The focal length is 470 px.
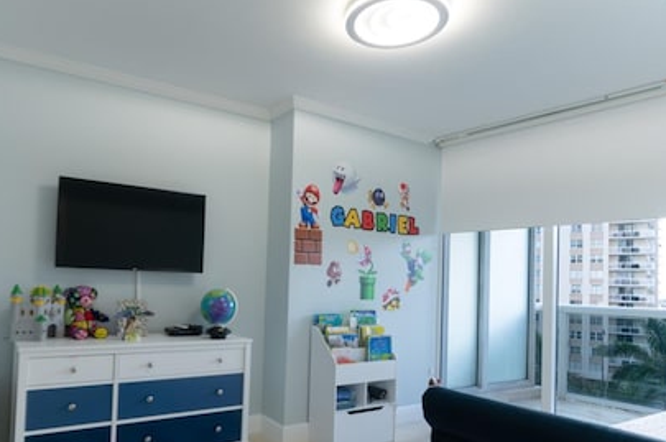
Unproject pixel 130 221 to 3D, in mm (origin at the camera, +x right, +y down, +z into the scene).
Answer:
(-1302, 2, 2899)

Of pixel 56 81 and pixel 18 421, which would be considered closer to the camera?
pixel 18 421

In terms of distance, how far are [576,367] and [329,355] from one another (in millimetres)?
1999

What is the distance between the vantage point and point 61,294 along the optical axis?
262cm

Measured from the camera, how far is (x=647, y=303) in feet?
11.6

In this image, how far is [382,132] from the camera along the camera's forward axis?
13.4 ft

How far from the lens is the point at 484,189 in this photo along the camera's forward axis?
419cm

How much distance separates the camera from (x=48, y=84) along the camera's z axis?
2.78 m

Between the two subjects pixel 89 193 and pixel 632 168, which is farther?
pixel 632 168

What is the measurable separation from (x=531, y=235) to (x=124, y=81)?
11.6ft

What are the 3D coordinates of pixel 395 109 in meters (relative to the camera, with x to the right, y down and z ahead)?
(0.45, -0.83, 3.75)

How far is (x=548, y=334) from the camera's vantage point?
3.73 m

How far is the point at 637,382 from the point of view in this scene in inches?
139

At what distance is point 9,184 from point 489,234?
12.7 feet

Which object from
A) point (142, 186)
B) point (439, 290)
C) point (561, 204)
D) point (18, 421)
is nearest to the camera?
point (18, 421)

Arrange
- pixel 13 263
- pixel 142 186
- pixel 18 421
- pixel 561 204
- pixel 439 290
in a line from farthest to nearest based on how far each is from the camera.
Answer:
pixel 439 290 → pixel 561 204 → pixel 142 186 → pixel 13 263 → pixel 18 421

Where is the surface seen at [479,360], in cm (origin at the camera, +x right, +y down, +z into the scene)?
(135, 132, 448)

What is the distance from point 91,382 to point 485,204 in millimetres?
3303

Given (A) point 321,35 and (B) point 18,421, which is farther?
(A) point 321,35

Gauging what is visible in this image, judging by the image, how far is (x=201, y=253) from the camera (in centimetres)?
315

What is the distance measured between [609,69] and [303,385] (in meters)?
2.78

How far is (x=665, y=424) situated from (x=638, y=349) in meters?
1.24

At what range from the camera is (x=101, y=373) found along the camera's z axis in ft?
7.70
